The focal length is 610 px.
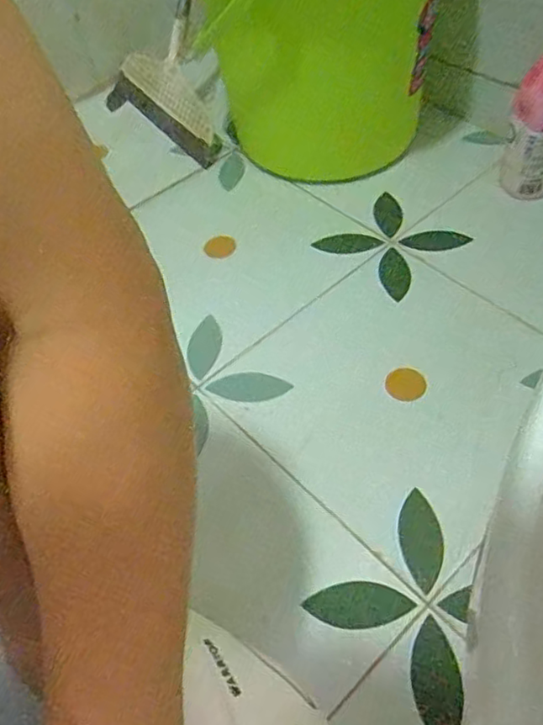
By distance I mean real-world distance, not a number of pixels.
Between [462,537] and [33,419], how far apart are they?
390 millimetres

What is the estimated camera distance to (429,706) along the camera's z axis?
44.4cm

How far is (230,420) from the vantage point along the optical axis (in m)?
0.606

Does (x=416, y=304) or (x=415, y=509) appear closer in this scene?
(x=415, y=509)

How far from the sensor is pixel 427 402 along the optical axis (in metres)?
0.605

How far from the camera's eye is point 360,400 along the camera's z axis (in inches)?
24.34

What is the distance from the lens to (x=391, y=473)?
0.561m

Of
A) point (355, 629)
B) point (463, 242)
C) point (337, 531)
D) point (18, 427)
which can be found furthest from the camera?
point (463, 242)

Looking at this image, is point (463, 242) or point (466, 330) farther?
point (463, 242)

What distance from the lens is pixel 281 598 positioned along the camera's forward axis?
504 millimetres

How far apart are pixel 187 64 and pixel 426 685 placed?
0.838 meters

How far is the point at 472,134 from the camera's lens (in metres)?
0.815

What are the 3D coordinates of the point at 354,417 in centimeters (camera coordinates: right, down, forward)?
(8.2, 5.4, 60.7)

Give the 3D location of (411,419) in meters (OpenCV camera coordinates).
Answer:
(0.137, 0.055, 0.596)

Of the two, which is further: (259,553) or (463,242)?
(463,242)

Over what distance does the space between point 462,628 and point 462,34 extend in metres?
0.686

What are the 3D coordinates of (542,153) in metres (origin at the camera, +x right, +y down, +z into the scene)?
(0.324, -0.249, 0.713)

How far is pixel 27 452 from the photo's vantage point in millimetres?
242

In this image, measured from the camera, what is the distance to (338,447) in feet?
1.922

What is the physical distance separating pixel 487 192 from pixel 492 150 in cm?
6.1

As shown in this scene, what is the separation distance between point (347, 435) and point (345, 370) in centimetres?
7.9

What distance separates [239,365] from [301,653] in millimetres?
289

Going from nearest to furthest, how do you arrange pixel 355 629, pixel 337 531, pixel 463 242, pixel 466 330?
pixel 355 629
pixel 337 531
pixel 466 330
pixel 463 242
